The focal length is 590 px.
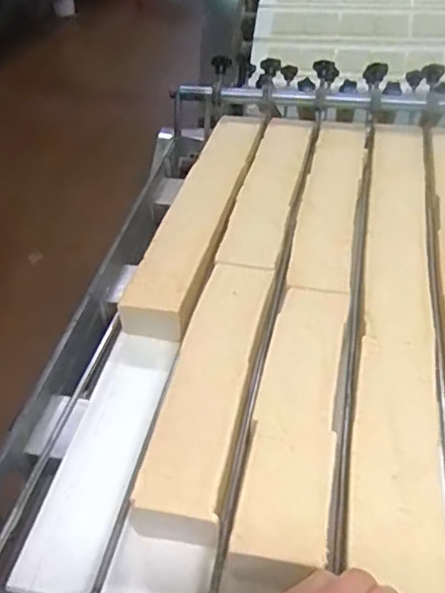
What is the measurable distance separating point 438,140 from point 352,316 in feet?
1.408

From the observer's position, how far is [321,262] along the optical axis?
2.462ft

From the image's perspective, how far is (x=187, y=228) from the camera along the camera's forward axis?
798 millimetres

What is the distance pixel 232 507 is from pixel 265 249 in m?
0.354

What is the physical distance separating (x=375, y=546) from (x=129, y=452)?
259 millimetres

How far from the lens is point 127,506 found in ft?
1.717

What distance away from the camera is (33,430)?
2.118 ft

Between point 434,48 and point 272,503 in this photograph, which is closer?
point 272,503

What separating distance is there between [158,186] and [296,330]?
0.449m

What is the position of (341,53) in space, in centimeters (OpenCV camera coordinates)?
(28.1, -57.7, 140.1)

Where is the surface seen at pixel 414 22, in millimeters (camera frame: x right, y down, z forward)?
(460, -658, 1420)

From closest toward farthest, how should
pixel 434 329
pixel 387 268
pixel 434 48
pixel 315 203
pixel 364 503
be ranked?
pixel 364 503 < pixel 434 329 < pixel 387 268 < pixel 315 203 < pixel 434 48

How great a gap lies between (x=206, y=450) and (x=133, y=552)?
0.371ft

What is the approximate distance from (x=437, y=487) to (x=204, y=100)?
0.766m

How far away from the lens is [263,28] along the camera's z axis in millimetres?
1498

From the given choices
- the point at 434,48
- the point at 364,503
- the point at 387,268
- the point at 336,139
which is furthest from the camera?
the point at 434,48

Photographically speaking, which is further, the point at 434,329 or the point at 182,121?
the point at 182,121

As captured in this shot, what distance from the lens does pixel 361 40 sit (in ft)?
4.678

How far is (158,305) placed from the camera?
0.707m

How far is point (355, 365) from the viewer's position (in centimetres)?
62.0

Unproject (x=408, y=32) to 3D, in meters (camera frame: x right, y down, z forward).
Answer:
(0.443, -0.631, 1.414)

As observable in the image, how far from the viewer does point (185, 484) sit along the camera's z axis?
1.729 ft

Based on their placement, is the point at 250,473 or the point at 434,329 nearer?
the point at 250,473
